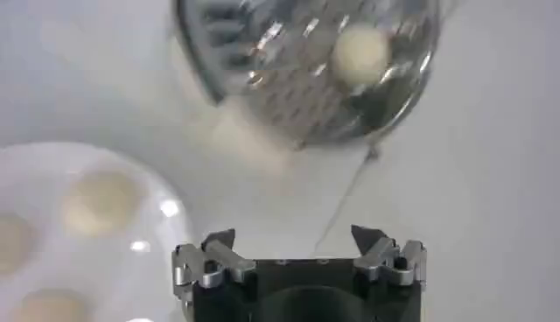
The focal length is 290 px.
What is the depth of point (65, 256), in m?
0.36
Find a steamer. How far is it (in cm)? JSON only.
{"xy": [289, 80], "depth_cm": 33.3}
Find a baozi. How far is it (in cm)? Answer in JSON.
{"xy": [360, 51], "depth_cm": 33.4}
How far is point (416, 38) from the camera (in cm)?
34.9
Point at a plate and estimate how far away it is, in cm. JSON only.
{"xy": [52, 165], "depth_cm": 33.9}
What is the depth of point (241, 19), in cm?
29.8
